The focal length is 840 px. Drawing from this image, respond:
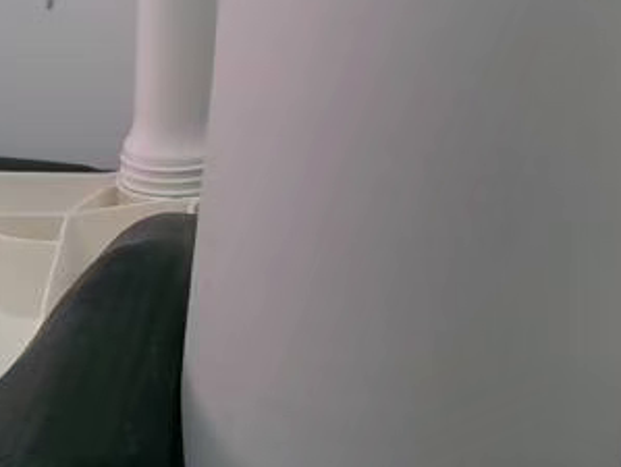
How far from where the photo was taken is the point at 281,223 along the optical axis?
0.056 meters

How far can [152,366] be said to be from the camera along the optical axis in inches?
2.42

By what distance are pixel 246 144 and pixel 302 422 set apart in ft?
0.063

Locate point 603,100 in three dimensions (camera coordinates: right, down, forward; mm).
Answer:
(19, -9, 55)

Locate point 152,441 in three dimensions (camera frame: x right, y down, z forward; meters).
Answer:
(-0.011, 0.014, 0.058)

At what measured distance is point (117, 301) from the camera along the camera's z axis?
66 mm

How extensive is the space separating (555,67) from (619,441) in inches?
1.06

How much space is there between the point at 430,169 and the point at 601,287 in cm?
1.4

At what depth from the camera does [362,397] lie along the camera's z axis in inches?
2.21

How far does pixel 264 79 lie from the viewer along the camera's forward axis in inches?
2.24

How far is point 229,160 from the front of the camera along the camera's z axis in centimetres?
5.9

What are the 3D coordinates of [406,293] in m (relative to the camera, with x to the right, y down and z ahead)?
(0.006, 0.004, 0.055)

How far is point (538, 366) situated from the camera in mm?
57

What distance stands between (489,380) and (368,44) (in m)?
0.023

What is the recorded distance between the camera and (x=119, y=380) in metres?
0.059

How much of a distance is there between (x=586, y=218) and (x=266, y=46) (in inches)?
0.95

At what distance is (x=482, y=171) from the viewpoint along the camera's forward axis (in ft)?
0.177
